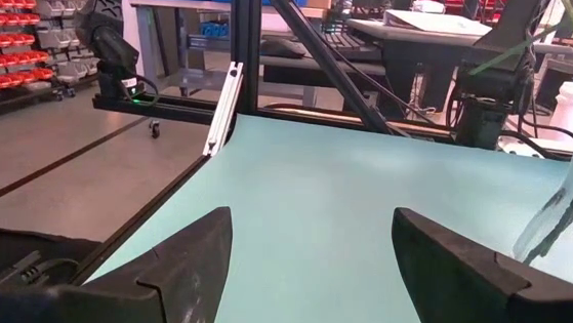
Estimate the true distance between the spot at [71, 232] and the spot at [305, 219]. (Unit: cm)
About 170 cm

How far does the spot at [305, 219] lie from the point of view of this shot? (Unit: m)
About 0.33 m

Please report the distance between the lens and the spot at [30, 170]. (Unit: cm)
About 213 cm

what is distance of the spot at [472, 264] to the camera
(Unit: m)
About 0.07 m

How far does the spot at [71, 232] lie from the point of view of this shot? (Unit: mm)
About 1613 mm

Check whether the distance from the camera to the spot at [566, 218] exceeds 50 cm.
No

